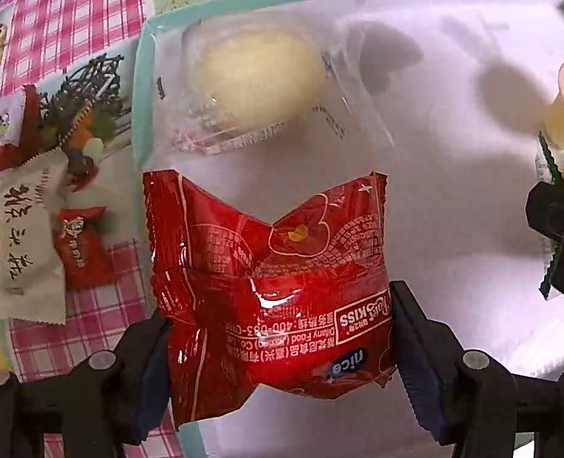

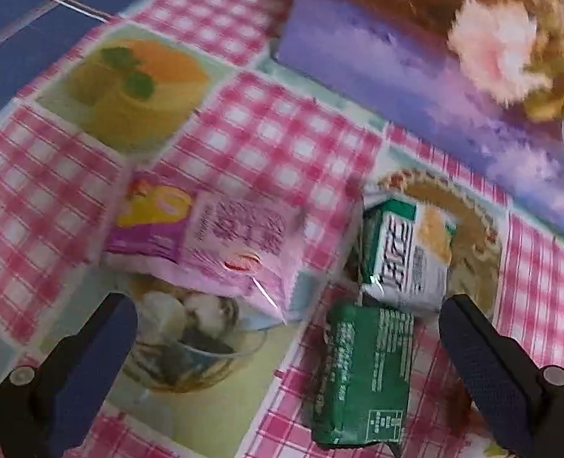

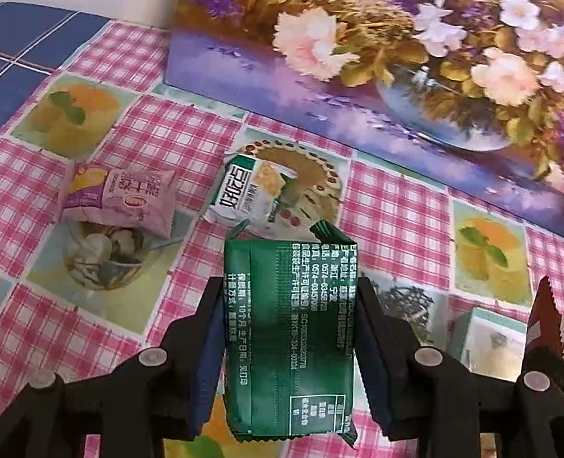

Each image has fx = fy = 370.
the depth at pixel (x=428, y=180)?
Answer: approx. 414 mm
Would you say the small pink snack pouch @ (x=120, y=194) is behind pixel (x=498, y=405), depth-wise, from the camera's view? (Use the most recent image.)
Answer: yes
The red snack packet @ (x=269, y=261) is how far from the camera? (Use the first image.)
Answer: approx. 89 mm
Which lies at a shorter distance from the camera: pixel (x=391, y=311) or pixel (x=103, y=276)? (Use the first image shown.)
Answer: pixel (x=391, y=311)
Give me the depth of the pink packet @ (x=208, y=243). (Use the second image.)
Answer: approx. 170 mm
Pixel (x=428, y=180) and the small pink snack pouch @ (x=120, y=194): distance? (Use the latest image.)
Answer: approx. 332 mm
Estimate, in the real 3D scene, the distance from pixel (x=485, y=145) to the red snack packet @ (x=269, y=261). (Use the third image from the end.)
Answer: approx. 139 mm
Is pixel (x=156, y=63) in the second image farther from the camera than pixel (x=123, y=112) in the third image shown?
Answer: no
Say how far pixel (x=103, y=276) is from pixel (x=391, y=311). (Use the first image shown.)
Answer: approx. 137 mm
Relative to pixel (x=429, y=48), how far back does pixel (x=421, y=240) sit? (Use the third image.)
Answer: approx. 48 mm
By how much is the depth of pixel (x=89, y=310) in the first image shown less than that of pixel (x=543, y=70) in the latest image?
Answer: 127 mm
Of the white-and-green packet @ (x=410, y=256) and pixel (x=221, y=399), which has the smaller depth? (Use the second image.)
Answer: pixel (x=221, y=399)
